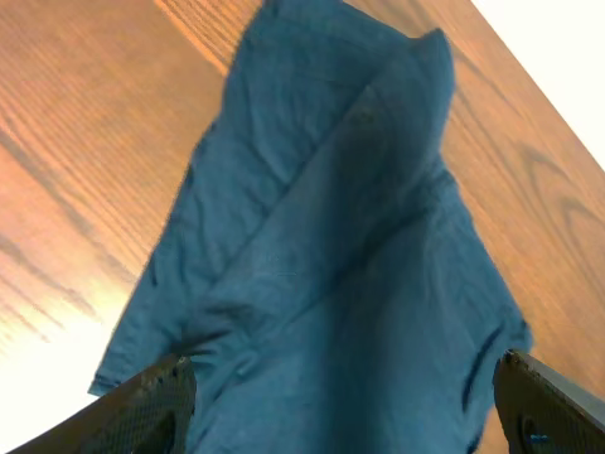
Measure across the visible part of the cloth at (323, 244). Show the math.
True span ≈ 42.0 cm
Endpoints: (182, 183), (529, 334)
Span in the image = √((529 − 182)² + (334 − 183)²) = 378 px
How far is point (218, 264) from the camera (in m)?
0.39
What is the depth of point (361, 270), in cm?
38.3
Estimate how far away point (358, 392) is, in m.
0.35
